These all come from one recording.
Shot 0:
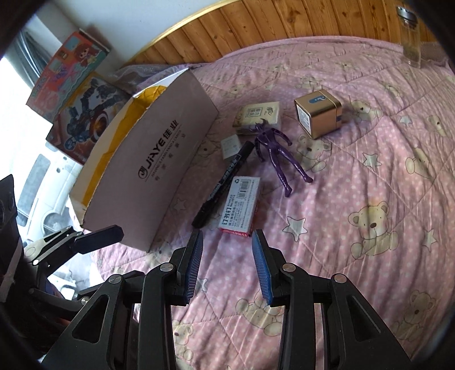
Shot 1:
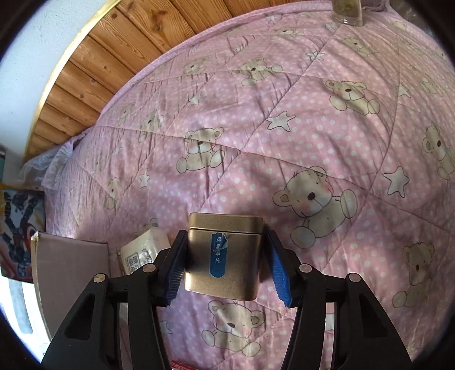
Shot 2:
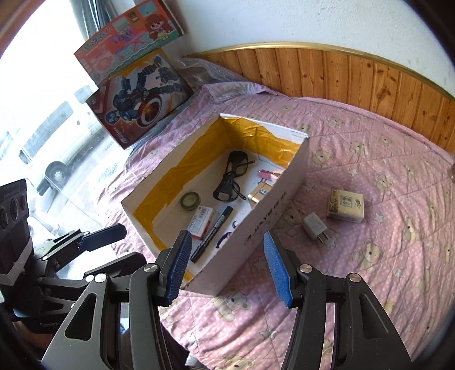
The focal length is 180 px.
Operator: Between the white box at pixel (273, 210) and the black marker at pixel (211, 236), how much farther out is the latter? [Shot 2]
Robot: Approx. 7.0 cm.
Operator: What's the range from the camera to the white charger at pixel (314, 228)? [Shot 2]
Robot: Approx. 27.0 cm.
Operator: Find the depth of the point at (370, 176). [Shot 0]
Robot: Approx. 15.1 cm.
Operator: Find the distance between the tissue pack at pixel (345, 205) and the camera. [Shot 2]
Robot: Approx. 26.6 cm.
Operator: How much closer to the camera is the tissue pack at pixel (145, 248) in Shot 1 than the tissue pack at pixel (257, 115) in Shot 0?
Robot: 9.9 cm.
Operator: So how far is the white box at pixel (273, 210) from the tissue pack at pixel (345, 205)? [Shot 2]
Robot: Approx. 14.7 cm.
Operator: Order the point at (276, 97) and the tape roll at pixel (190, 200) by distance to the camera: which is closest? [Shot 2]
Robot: The tape roll at pixel (190, 200).
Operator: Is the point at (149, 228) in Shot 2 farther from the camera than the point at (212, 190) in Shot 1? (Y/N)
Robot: Y.
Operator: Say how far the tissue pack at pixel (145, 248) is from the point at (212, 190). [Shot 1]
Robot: Approx. 8.5 cm.
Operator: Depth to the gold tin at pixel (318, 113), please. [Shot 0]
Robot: Approx. 17.8 cm.
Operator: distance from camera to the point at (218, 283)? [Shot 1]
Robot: Approx. 9.1 cm.
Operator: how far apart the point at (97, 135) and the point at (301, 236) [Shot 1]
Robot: Approx. 48.5 cm.
